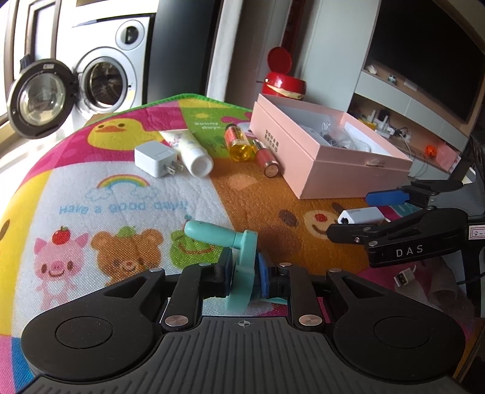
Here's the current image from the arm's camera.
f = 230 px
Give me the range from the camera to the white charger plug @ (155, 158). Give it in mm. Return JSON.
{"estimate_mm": 220}
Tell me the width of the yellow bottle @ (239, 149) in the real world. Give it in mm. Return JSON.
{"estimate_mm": 28}
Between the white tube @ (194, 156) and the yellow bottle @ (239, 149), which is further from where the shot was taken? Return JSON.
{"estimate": "yellow bottle"}
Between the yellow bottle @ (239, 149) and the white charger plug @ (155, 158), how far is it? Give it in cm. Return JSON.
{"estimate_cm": 10.7}
